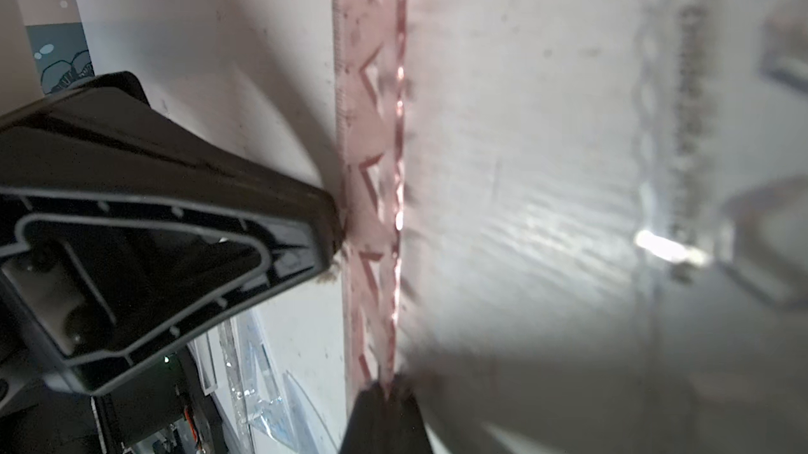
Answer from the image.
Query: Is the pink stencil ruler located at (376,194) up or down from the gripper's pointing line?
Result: Go up.
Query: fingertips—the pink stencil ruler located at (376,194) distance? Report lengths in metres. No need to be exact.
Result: The gap is 0.05 metres.
